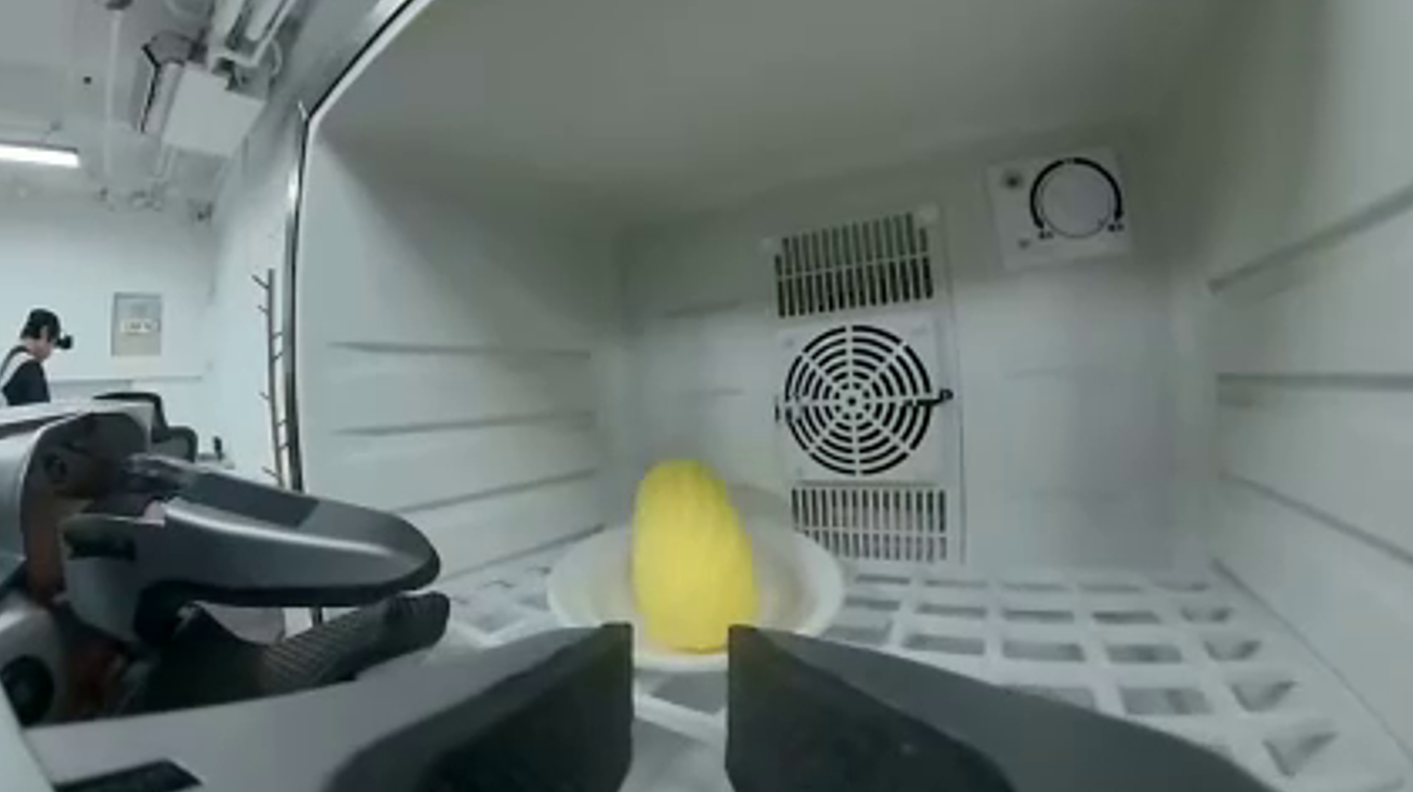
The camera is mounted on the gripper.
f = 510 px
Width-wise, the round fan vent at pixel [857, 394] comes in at 8.2 centimetres.
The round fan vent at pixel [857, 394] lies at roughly 26.6 centimetres from the camera.
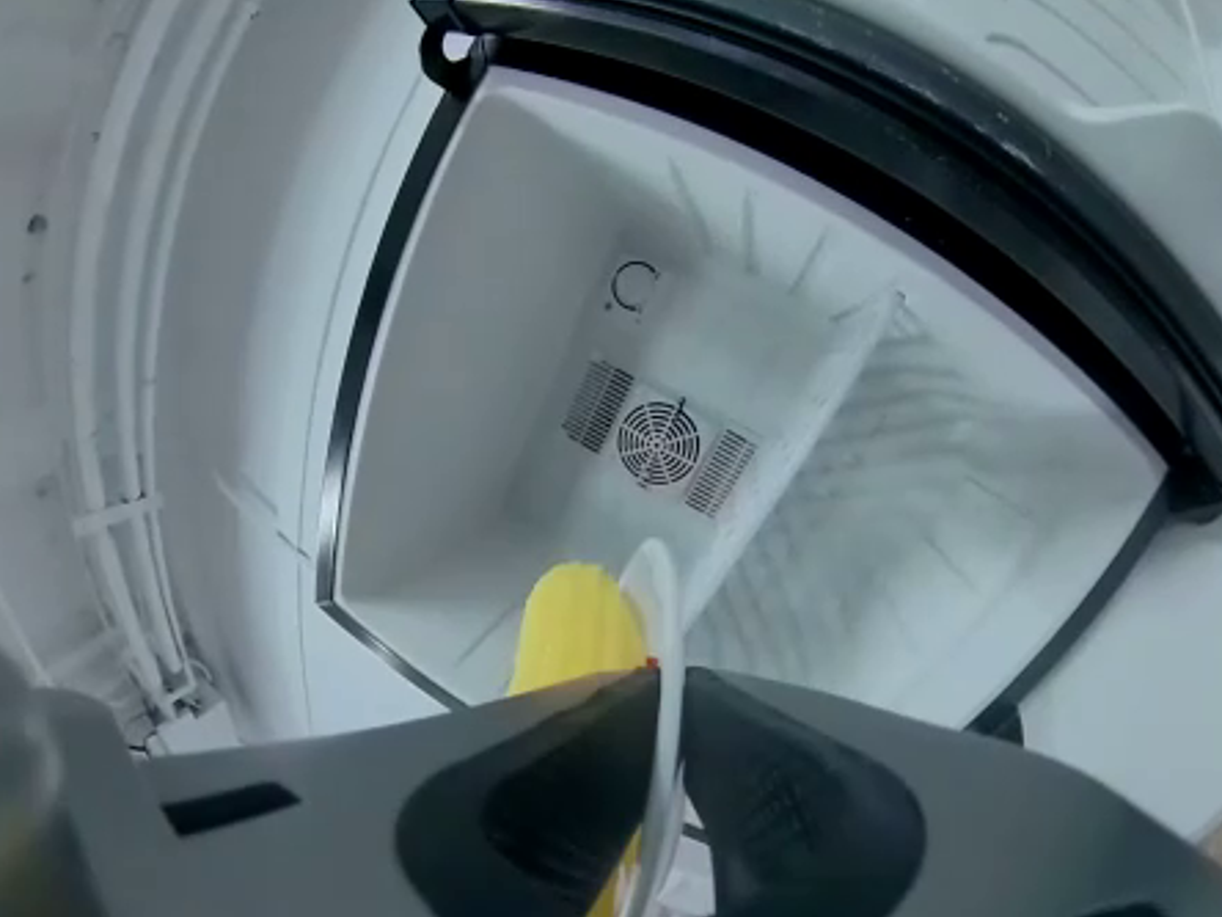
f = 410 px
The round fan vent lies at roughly 40.1 centimetres from the camera.
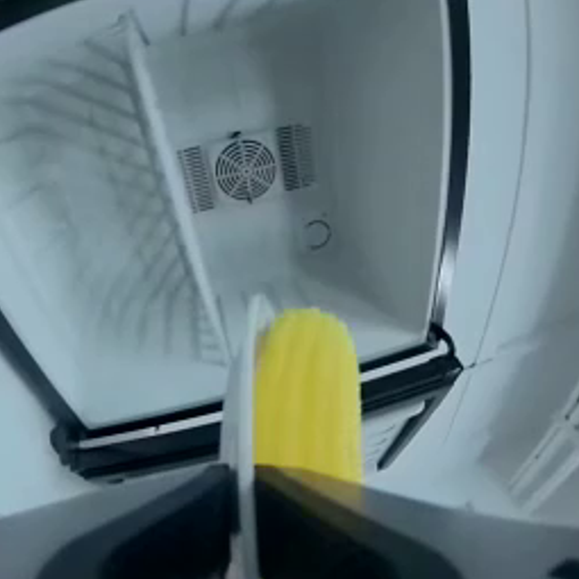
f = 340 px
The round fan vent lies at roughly 43.9 centimetres from the camera.
